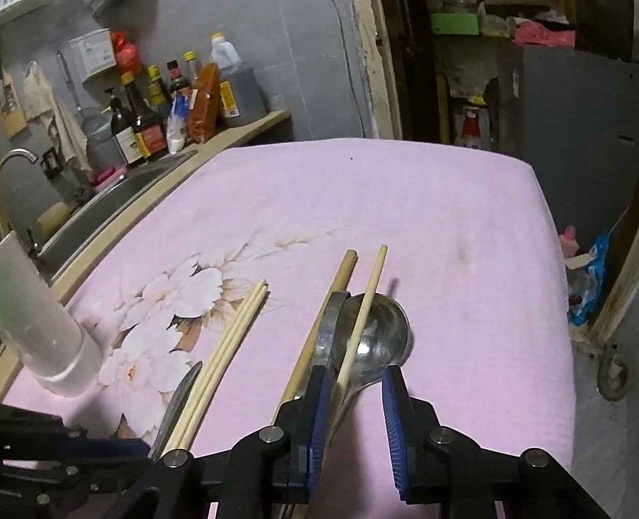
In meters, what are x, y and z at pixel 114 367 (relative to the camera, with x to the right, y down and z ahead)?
(-0.159, 0.075, 0.193)

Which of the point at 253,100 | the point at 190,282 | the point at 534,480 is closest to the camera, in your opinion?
the point at 534,480

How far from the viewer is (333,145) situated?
38.8 centimetres

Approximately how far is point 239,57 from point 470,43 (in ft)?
4.565

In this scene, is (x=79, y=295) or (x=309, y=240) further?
(x=79, y=295)

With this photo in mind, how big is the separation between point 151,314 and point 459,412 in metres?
0.229

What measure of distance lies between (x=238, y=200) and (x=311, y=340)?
0.219 meters

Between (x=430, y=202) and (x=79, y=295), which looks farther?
(x=79, y=295)

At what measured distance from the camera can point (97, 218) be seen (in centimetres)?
69.6

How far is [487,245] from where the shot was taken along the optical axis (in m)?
0.197

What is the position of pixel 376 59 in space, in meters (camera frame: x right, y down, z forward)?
(0.108, -0.435, 0.572)

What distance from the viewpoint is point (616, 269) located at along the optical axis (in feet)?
2.074

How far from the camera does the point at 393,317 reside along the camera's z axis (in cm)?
14.8

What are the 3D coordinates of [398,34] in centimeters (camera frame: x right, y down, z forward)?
(17.8, -57.8, 63.2)

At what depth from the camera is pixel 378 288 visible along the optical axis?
0.191 metres

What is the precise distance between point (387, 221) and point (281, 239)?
8.7 centimetres

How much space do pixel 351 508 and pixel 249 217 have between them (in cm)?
26.0

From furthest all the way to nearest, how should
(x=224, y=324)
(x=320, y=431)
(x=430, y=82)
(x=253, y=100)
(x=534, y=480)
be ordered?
(x=430, y=82), (x=253, y=100), (x=224, y=324), (x=320, y=431), (x=534, y=480)

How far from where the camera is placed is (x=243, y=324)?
196 millimetres

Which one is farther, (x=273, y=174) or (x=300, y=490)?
(x=273, y=174)

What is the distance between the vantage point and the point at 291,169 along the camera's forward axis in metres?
0.362

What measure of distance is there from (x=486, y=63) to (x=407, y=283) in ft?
6.025

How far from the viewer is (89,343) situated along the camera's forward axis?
0.206 meters
